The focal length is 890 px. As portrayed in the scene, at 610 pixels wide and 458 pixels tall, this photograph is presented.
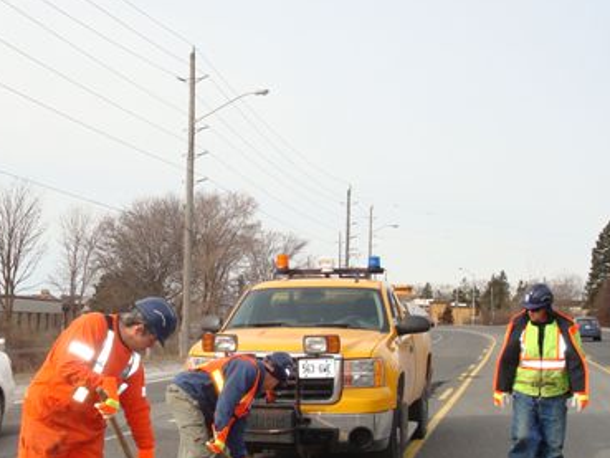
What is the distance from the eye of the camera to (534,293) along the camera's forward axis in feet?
26.3

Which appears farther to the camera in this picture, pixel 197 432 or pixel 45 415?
pixel 197 432

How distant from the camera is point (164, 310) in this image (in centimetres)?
499

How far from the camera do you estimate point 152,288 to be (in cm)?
5899

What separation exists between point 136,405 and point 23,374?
20118 mm

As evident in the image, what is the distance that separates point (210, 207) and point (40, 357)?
31918 mm

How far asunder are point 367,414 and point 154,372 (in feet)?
58.7

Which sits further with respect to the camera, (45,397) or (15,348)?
(15,348)

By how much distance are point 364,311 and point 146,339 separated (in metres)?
4.84

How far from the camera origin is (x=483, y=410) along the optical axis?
15019mm

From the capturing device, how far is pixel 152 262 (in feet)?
194

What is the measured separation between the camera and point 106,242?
5840 centimetres

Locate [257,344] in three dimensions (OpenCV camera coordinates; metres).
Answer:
(-0.45, 1.08, 8.30)

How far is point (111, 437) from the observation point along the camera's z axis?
1148cm

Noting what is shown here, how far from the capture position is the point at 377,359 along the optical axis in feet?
26.8

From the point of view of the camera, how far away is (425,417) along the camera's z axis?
12.0 metres

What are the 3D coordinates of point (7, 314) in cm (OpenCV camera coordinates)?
(-1496, 431, 4370)

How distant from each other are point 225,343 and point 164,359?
23.9 metres

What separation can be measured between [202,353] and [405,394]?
87.5 inches

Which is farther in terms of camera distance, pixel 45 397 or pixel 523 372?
pixel 523 372

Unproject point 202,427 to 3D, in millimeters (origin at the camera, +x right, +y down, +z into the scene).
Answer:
(-759, 1475, 6542)

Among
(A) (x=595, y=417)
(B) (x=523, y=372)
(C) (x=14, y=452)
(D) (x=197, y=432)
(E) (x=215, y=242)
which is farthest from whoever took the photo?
(E) (x=215, y=242)

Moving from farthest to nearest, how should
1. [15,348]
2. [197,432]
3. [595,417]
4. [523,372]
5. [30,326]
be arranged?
[30,326] → [15,348] → [595,417] → [523,372] → [197,432]
